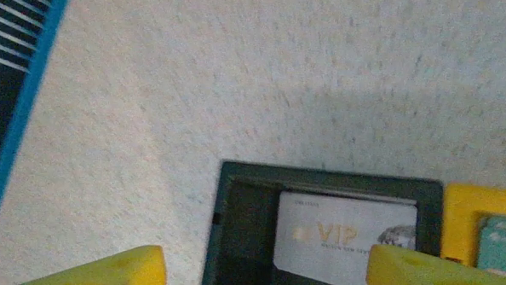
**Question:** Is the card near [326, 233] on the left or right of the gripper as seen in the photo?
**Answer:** right

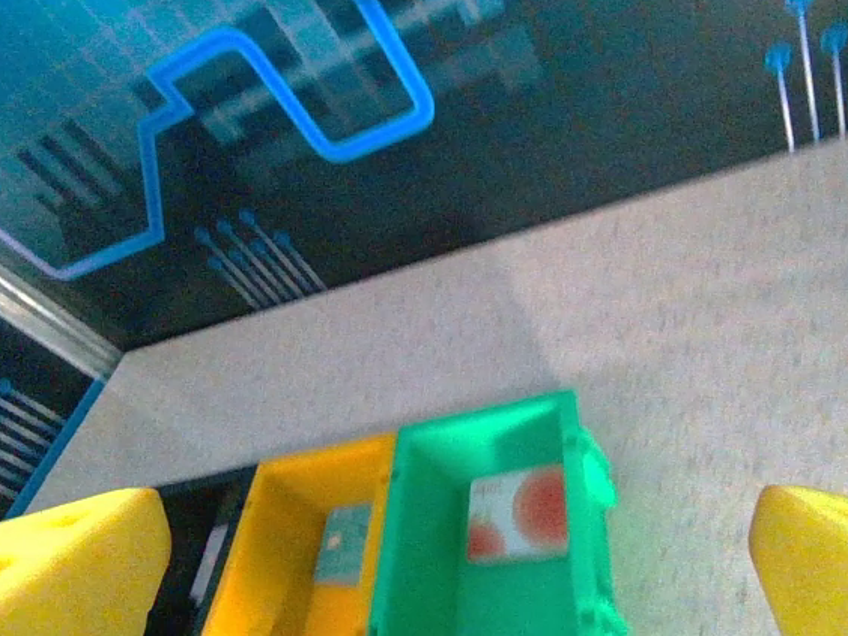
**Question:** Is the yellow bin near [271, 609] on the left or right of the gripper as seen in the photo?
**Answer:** left

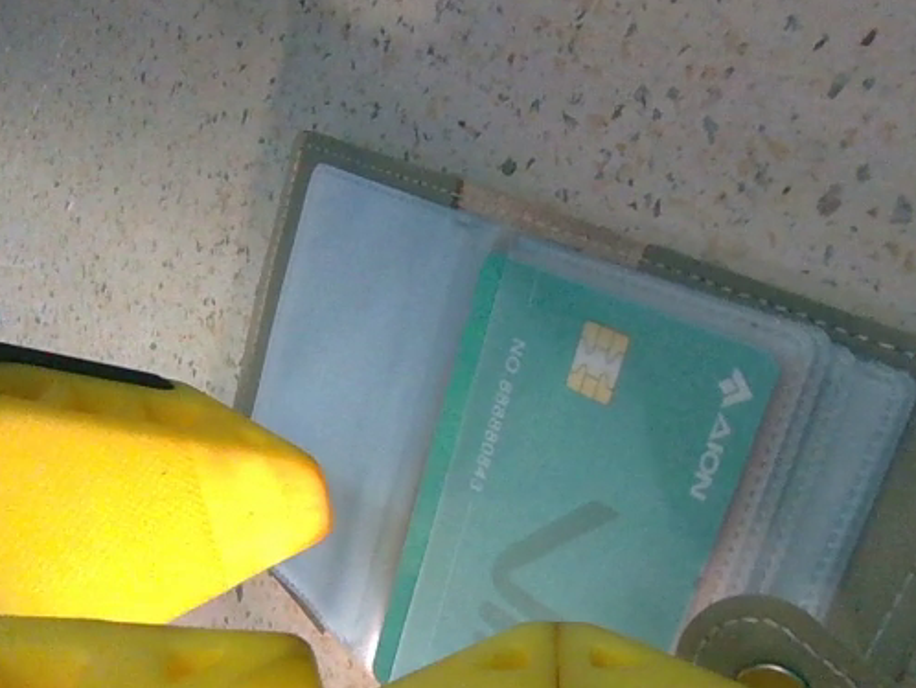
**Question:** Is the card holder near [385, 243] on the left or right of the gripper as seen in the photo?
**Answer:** left

